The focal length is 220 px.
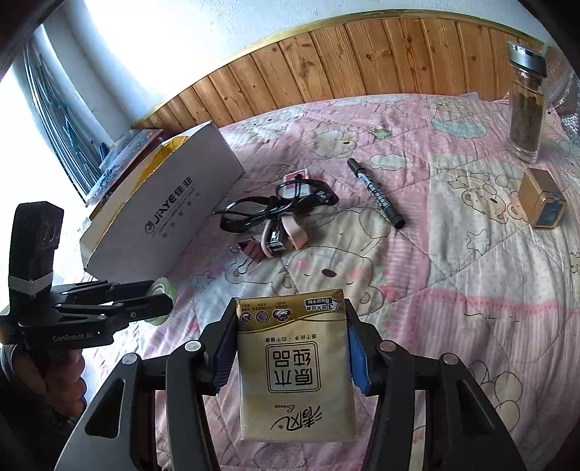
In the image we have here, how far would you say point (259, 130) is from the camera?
0.520 meters

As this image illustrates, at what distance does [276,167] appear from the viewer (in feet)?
1.195

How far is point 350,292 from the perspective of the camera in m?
0.189

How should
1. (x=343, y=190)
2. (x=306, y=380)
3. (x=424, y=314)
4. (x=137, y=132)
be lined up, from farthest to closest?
(x=137, y=132)
(x=343, y=190)
(x=424, y=314)
(x=306, y=380)

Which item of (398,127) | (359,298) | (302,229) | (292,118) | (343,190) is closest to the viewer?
(359,298)

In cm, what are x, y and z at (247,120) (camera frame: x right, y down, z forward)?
(-13.8, -39.9, 62.6)

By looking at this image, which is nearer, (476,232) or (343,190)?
(476,232)

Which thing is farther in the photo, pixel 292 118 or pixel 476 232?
pixel 292 118

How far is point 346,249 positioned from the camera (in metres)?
0.218

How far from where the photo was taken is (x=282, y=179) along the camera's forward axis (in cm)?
33.6

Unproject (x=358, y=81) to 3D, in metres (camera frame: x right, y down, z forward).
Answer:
(0.174, -0.418, 0.439)

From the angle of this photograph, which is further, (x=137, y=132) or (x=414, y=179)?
(x=137, y=132)

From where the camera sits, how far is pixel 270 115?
569 millimetres

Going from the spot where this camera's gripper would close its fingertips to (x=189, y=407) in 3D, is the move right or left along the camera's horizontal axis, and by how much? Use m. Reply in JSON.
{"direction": "left", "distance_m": 0.029}

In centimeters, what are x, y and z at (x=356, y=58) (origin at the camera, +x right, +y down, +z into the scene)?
(16.2, -45.5, 38.5)

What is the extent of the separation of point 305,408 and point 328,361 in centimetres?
2.3

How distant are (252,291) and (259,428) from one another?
163 millimetres

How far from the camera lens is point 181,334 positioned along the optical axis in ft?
0.746

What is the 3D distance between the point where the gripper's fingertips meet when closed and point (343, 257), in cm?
10.3

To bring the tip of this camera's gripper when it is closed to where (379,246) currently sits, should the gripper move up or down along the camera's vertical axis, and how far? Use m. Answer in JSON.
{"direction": "up", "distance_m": 0.035}

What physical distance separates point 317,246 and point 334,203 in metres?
0.053

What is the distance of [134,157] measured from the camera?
25.85 inches

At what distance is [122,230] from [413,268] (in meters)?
0.336

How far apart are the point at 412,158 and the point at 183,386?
0.333 m

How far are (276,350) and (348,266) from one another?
134 millimetres

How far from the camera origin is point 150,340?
236 millimetres

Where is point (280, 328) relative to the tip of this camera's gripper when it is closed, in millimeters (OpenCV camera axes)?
(-6, 1, -33)
